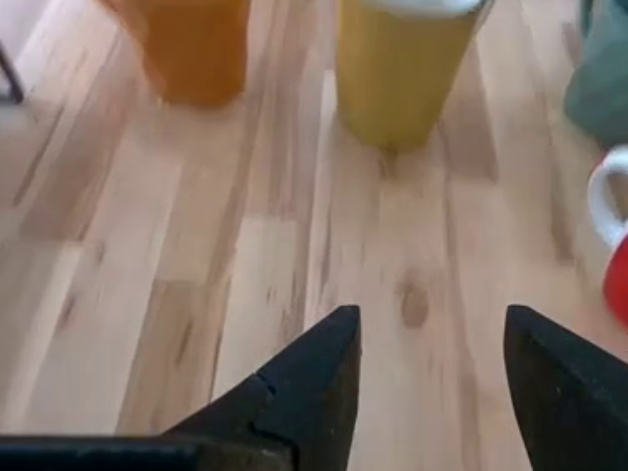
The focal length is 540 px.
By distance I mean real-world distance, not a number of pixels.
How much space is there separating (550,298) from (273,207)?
0.189m

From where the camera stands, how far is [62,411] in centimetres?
28.7

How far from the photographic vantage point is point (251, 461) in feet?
0.146

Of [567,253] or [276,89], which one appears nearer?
[567,253]

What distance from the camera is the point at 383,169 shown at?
1.262 ft

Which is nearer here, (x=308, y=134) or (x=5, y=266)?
(x=5, y=266)

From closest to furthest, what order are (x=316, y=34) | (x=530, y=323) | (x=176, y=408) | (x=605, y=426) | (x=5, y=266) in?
(x=605, y=426)
(x=530, y=323)
(x=176, y=408)
(x=5, y=266)
(x=316, y=34)

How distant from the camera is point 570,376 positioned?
0.236 feet

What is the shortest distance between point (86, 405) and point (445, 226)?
0.763ft

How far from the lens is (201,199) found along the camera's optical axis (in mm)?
364

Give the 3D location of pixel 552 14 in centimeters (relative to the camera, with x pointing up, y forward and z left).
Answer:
(22.1, 50.9, -23.6)

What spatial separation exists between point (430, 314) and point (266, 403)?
26.7cm

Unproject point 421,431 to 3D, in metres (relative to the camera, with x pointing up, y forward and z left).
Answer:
(-0.105, 0.283, -0.058)

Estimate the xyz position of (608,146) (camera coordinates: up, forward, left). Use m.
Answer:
(0.073, 0.410, -0.239)

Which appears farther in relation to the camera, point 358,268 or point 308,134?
point 308,134

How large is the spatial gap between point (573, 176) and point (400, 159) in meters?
0.135

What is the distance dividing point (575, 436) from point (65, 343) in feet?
0.949

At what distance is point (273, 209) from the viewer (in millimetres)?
362

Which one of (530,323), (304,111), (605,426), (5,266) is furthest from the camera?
(304,111)

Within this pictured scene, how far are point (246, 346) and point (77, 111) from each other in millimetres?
216

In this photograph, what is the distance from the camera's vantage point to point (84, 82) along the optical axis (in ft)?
1.373

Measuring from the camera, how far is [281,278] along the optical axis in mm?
333

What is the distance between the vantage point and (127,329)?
31.2 centimetres
